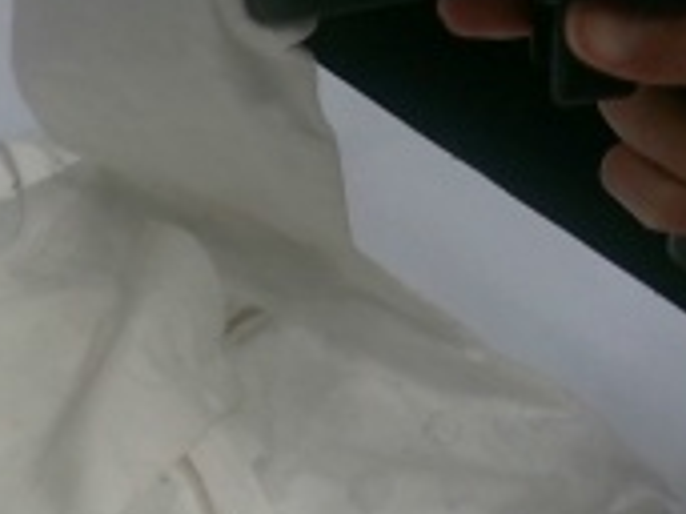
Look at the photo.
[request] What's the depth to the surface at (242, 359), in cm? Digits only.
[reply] 29.4
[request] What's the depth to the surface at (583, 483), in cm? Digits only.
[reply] 31.9
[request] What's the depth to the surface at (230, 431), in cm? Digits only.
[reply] 25.5
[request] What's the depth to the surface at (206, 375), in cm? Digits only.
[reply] 27.1
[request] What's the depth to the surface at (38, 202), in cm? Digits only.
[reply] 31.5
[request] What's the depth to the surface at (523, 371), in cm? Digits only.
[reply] 36.4
